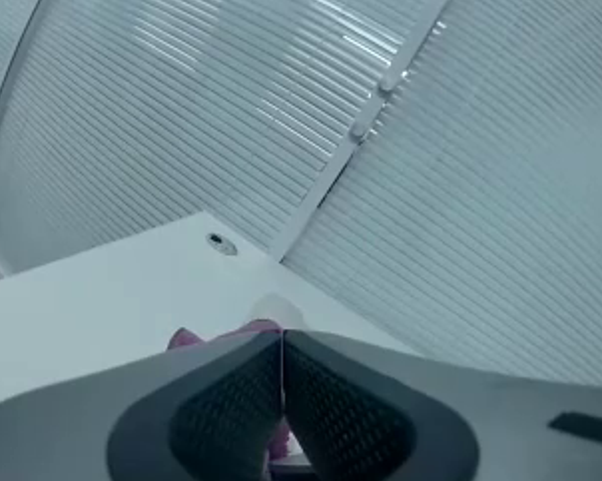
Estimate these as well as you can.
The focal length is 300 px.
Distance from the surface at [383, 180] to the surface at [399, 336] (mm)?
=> 359 mm.
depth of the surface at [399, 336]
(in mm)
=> 689 mm.
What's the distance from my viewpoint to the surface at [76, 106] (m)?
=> 0.660 m.
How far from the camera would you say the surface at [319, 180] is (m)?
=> 0.601 m.
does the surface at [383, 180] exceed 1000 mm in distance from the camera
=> No.
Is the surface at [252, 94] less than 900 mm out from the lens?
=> Yes.
